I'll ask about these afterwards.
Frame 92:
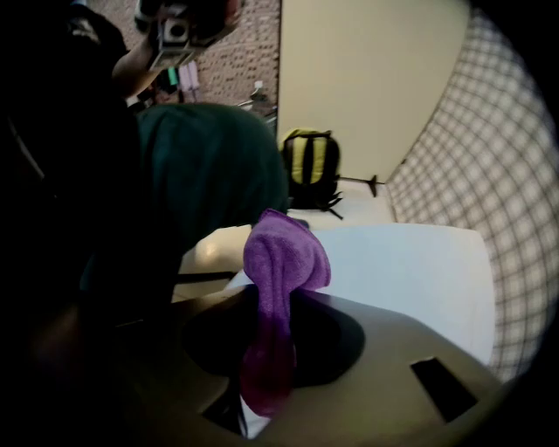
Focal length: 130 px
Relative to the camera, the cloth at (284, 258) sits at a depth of 0.103m.
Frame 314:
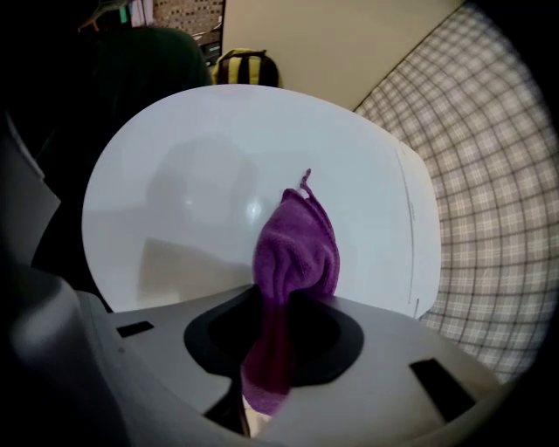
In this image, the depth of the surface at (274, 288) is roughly 0.096m.
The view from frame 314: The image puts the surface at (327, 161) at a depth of 0.170m.
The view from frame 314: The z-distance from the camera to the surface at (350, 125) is 0.199m.
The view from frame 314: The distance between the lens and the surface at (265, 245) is 0.104m.
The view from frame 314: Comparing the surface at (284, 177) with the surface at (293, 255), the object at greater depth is the surface at (284, 177).
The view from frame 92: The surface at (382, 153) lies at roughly 0.654m from the camera.
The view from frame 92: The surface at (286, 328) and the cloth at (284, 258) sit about 0.060m from each other.
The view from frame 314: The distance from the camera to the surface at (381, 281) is 0.165m.
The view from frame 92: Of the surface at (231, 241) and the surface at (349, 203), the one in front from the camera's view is the surface at (231, 241).
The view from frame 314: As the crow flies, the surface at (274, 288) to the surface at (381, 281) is 0.184m.
